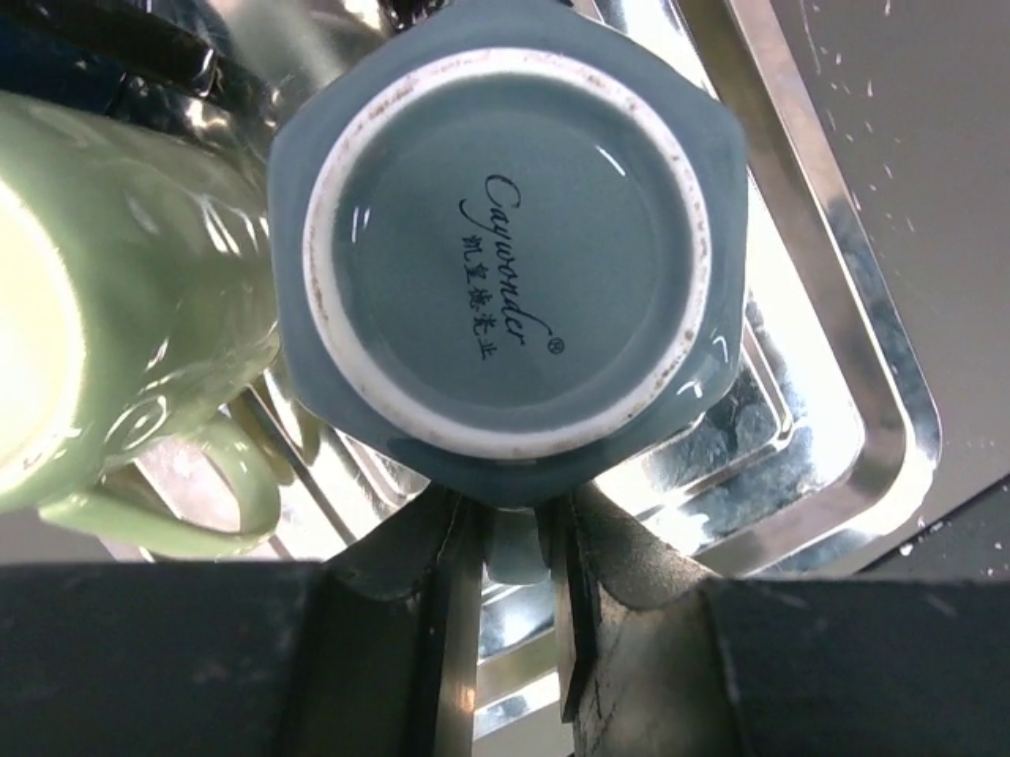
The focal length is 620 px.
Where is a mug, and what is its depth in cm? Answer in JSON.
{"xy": [138, 306], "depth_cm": 11.5}
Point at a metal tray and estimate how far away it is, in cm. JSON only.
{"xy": [815, 456], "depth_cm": 21.1}
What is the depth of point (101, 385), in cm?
11.2
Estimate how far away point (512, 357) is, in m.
0.07
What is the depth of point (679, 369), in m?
0.07
